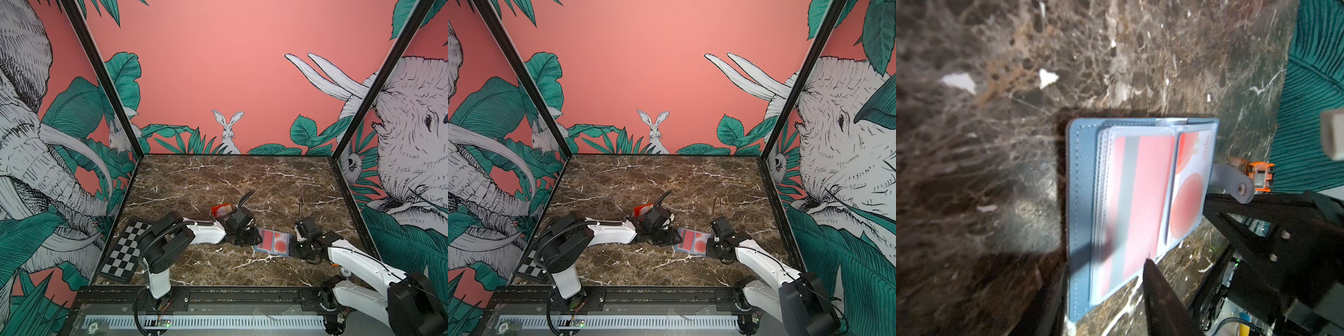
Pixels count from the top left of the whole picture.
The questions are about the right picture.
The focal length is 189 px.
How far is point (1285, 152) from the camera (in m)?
0.445
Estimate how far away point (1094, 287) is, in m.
0.103
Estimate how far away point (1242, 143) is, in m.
0.259
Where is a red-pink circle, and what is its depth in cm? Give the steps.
Pixel: (1188, 203)
Edges: (1175, 237), (1198, 174)
Apparent span = sqrt((1198 - 1175)^2 + (237 - 174)^2) = 67 px
Actual span ≈ 5.3 cm
Distance = focal length * actual span / apparent span = 189 * 5.3 / 67 = 15.0 cm
